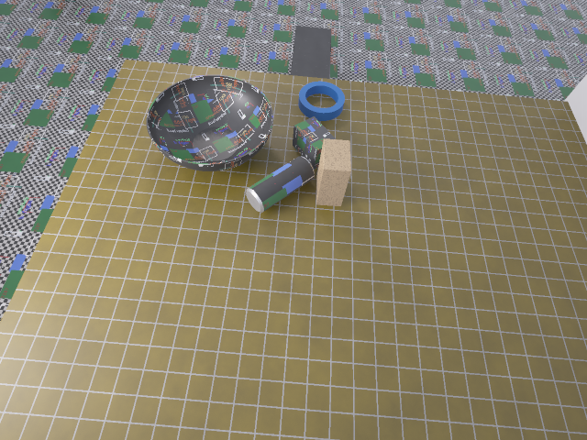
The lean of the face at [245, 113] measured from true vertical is 51°.
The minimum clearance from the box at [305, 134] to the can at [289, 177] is 22 mm.
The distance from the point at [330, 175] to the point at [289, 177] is 88 mm.
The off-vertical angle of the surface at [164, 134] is 45°.
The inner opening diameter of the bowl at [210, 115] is 238 mm.
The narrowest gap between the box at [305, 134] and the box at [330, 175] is 17 mm.
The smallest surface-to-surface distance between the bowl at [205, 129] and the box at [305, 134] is 44 mm.
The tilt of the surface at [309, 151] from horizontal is 90°.
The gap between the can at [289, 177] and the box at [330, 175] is 8 mm.
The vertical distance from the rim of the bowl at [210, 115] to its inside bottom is 78 mm.
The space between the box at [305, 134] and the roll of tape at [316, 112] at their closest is 52 mm.
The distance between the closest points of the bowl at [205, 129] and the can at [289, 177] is 44 mm.
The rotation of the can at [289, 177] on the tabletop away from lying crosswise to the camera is 40°.
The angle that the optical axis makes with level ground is 59°.
